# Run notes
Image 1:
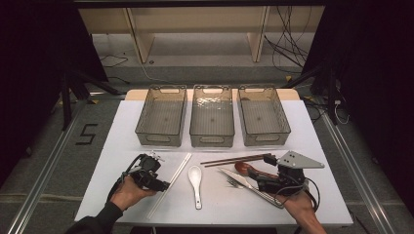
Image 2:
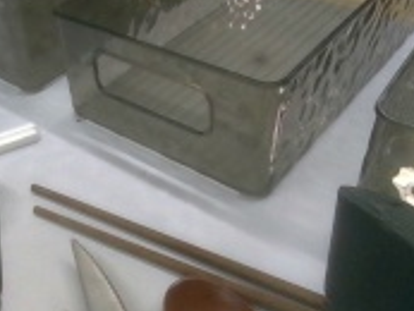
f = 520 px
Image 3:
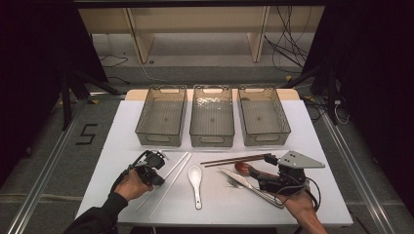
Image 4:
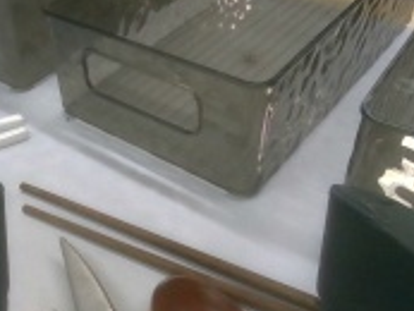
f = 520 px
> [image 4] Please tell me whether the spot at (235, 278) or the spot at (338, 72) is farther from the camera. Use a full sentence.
Seen from the camera, of the spot at (235, 278) and the spot at (338, 72) the further one is the spot at (338, 72).
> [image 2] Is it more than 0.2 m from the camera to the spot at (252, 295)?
yes
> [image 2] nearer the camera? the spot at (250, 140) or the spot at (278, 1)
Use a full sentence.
Of the two, the spot at (250, 140) and the spot at (278, 1), the one nearest the camera is the spot at (250, 140).
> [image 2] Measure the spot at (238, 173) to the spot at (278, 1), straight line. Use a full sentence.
Between the spot at (238, 173) and the spot at (278, 1), the distance is 0.240 m.
